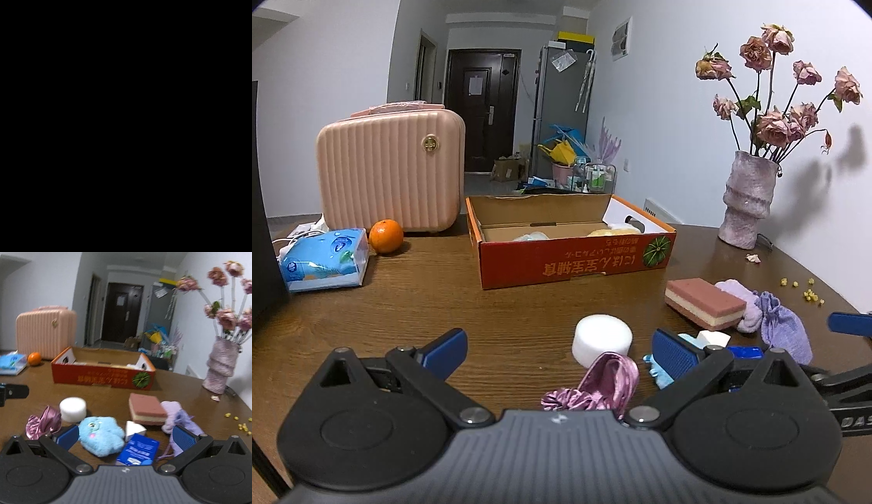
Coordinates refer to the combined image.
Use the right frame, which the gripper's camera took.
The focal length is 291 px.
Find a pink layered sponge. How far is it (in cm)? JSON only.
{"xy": [703, 302], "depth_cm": 32.5}
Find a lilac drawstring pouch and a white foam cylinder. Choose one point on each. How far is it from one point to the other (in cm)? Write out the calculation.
Lilac drawstring pouch: pixel (785, 326), depth ≈ 28.9 cm
White foam cylinder: pixel (602, 337), depth ≈ 27.7 cm
Gap in the image plane ≈ 25.3 cm
Depth gap = 28.9 - 27.7 = 1.2 cm
Total distance = √(gap in the image plane² + depth gap²) = √(25.3² + 1.2²) = 25.3 cm
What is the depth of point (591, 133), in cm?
269.1
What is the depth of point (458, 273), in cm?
41.6
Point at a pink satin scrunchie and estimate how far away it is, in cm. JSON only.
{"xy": [600, 388], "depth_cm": 21.0}
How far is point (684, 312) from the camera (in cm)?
35.4
